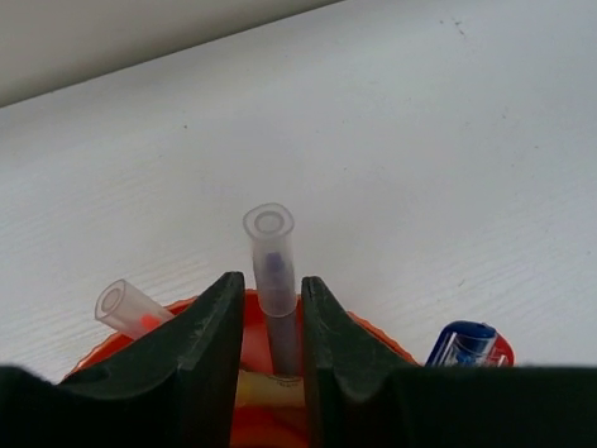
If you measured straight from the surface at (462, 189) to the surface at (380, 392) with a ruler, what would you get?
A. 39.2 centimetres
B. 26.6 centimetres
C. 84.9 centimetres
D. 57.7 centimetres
B
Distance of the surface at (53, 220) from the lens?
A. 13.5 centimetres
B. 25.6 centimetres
B
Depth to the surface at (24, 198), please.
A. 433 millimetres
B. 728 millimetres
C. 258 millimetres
C
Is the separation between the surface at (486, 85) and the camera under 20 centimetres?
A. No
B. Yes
A
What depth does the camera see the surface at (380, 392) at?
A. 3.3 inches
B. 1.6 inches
B
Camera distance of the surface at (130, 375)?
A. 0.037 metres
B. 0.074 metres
B
